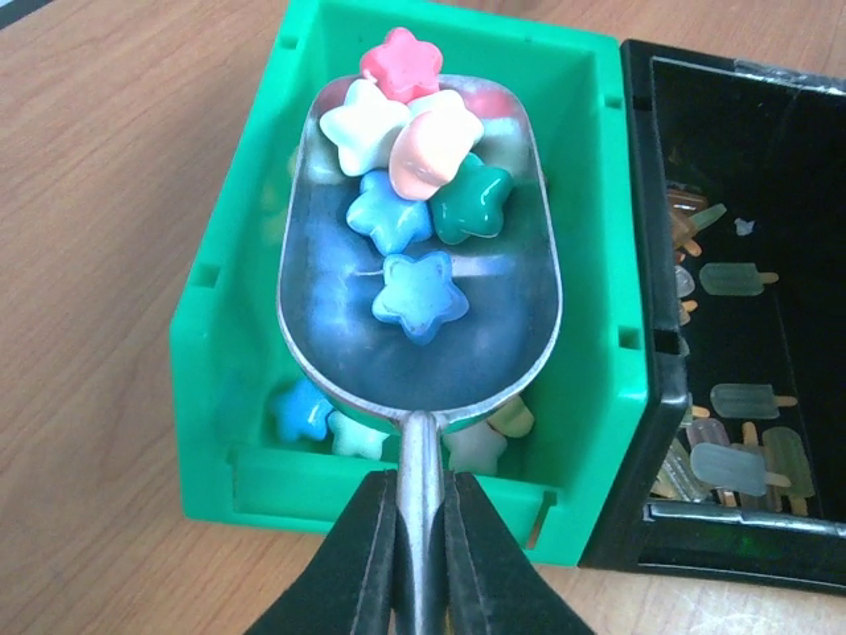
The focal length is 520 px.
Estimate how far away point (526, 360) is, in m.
0.101
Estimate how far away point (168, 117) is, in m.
0.253
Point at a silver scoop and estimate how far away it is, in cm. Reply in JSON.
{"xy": [439, 384], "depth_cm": 10.7}
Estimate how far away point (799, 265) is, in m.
0.235
